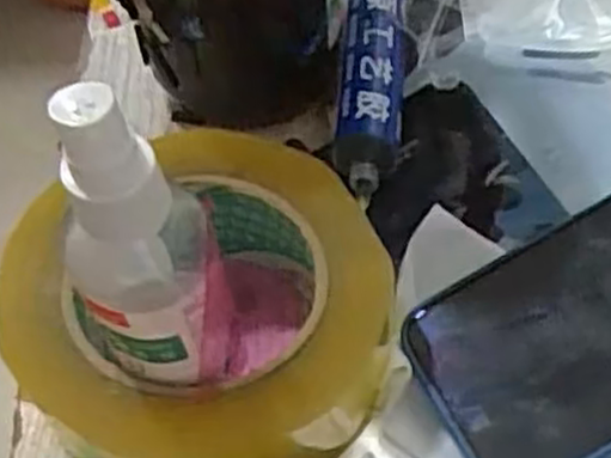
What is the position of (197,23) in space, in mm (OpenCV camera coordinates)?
(-36, -71, 336)

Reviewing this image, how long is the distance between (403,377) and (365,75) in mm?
124

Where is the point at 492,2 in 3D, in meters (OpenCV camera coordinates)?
(0.079, -0.094, 0.383)

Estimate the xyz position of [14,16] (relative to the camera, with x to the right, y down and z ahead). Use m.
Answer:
(-0.439, -0.320, 1.523)

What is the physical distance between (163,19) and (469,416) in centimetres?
17.7

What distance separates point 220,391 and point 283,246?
2.82 inches

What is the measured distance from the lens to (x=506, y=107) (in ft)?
1.182

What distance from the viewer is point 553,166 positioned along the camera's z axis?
0.336m

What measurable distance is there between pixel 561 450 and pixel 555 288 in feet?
0.187

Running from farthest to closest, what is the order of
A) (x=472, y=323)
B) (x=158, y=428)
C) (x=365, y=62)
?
(x=365, y=62), (x=472, y=323), (x=158, y=428)

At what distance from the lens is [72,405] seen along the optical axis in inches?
10.75

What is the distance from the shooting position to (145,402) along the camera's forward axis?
268mm

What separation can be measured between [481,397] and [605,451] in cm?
4.5

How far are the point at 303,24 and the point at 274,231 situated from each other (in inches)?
3.39

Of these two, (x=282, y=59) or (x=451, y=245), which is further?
(x=282, y=59)

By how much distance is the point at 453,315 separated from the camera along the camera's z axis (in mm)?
305

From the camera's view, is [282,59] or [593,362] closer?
[593,362]

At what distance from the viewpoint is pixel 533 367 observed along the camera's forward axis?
28.5cm

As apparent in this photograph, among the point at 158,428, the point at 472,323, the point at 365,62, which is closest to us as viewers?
the point at 158,428

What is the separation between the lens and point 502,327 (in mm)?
295

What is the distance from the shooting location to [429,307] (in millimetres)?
310

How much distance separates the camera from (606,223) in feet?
1.002
